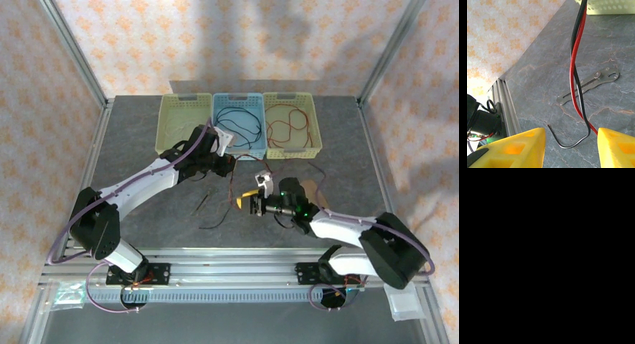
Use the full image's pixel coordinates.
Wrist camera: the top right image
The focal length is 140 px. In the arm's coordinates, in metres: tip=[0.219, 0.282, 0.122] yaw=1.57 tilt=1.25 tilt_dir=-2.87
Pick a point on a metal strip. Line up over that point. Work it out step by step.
Metal strip: at (589, 85)
Where the gripper would land: (628, 159)
Offset right in the picture: about -0.038 m
Offset up in the picture: about 0.124 m
Picture right, in the arm's axes = (cos(yaw), sin(yaw)) = (cos(1.57), sin(1.57)) = (0.001, 1.000)
Picture up, in the arm's axes = (-sin(yaw), cos(yaw)) = (-1.000, 0.001)
Move = offset right * picture right + offset up * picture up = -0.038 * (0.001, 1.000) + 0.124 * (-1.000, 0.001) = (-0.124, -0.038) m
New position = tip + move = (0.219, 0.282) + (-0.124, -0.038) = (0.095, 0.244) m
Length of the move = sqrt((-0.124)^2 + (-0.038)^2) = 0.130 m
Lined up before moving (within 0.02 m)? 0.130 >= 0.02, so no
